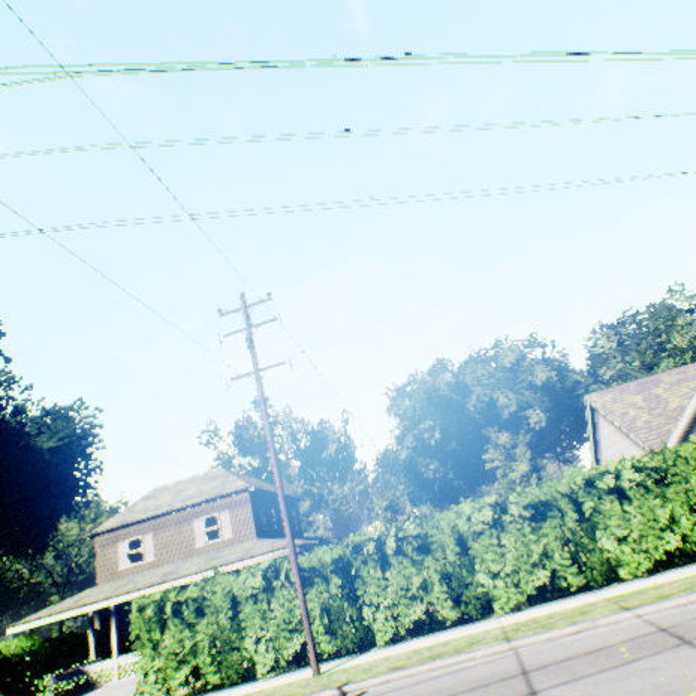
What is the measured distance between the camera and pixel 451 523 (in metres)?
14.7

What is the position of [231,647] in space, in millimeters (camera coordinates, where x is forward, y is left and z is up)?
(15987, 3904, -10071)

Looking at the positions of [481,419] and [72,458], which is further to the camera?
[481,419]

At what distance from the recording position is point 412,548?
48.7 ft

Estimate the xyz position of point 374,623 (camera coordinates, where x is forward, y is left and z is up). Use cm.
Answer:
(1412, -80, -819)

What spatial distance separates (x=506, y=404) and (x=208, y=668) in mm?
60706

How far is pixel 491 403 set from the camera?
68201 mm

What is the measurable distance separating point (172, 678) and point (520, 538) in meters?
11.4

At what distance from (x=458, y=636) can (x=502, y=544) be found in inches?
129

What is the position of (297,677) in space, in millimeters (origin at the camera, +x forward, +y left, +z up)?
(13164, 1401, -9117)

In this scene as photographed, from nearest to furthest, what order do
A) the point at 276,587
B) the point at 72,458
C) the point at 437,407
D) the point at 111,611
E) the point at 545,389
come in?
1. the point at 276,587
2. the point at 111,611
3. the point at 72,458
4. the point at 437,407
5. the point at 545,389

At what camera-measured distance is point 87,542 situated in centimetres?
7144

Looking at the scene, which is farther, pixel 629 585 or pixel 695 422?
pixel 695 422

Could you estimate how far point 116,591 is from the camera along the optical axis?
25841mm

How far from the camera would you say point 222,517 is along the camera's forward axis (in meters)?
28.8

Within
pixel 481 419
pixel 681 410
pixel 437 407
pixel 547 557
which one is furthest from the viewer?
pixel 481 419

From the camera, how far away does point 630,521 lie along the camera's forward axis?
13.9 m

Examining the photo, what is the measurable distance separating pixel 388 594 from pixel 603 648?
6716mm

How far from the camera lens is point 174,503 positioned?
2987 centimetres

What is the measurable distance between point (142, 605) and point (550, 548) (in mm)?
13065

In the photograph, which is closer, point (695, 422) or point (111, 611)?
point (695, 422)

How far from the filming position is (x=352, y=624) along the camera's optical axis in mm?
14364

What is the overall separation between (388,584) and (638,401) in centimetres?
2048
